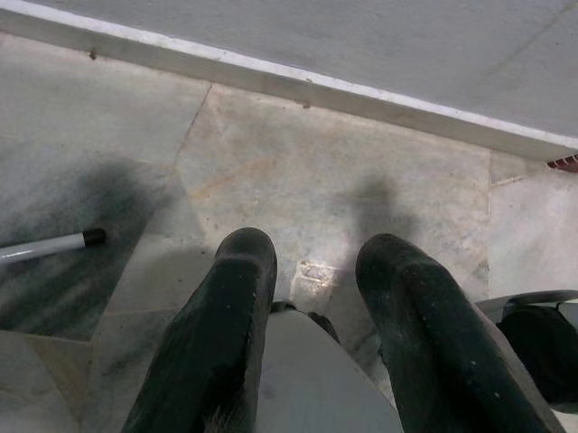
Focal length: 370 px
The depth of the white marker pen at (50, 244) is 60.3 centimeters.
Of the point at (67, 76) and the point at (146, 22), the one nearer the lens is the point at (146, 22).
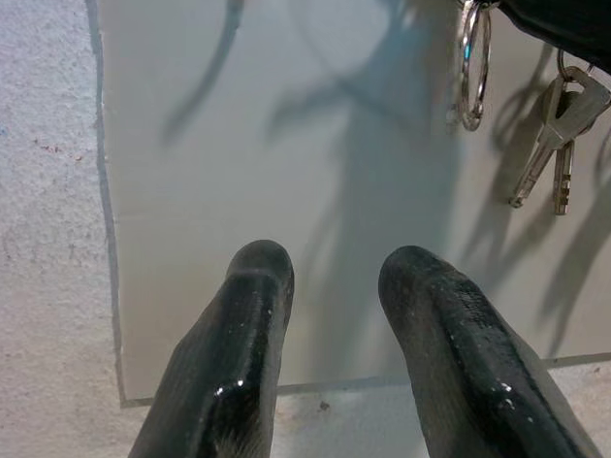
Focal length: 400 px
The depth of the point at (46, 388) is 17.8 centimeters.
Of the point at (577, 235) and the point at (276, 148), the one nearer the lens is the point at (276, 148).
